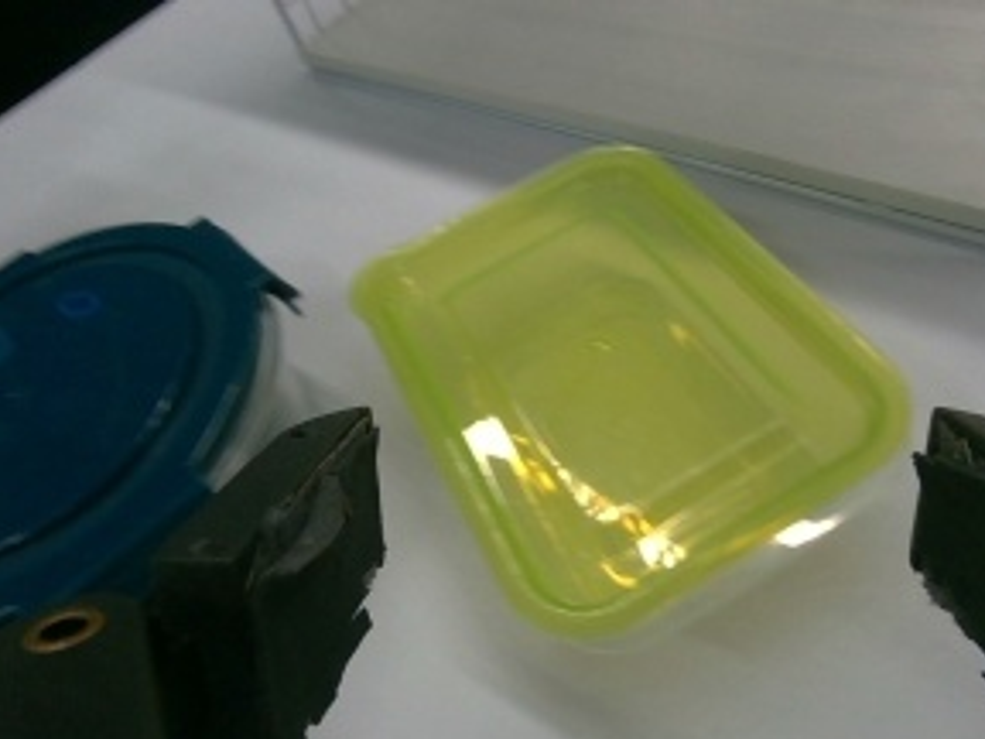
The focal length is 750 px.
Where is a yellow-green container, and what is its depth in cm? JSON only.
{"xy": [631, 395], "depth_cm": 20.5}
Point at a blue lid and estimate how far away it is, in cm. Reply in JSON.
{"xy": [29, 429], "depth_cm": 20.9}
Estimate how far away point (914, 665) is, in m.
0.193
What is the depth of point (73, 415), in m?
0.208
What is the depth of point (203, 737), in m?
0.068
